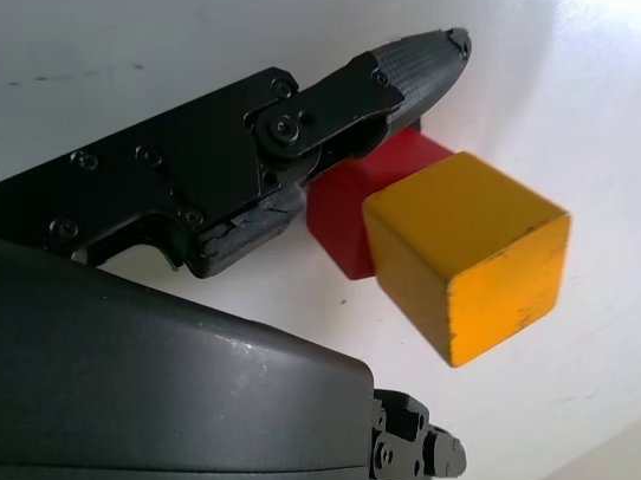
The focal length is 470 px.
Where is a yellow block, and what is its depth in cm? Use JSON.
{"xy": [467, 254], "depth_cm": 13.2}
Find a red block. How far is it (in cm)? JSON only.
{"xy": [344, 209], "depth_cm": 17.7}
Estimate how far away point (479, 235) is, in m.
0.136
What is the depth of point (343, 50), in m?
0.183
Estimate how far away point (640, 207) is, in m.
0.355
